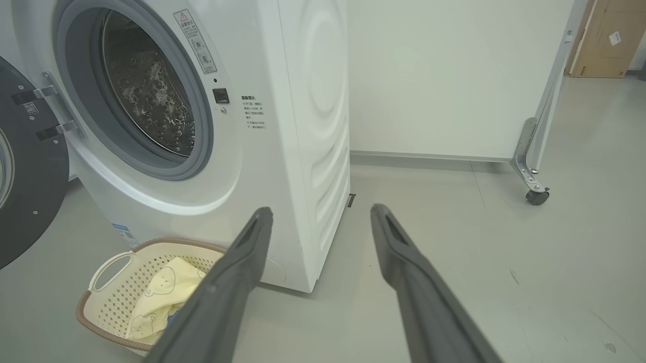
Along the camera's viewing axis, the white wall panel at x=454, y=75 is 80.6 cm out.
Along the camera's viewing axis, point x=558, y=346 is 46.5 cm out.
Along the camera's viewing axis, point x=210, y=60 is 34.3 cm out.
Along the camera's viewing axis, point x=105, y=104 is 50.7 cm out.
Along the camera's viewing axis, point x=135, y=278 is 57.9 cm out.
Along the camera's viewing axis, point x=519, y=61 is 73.9 cm out.
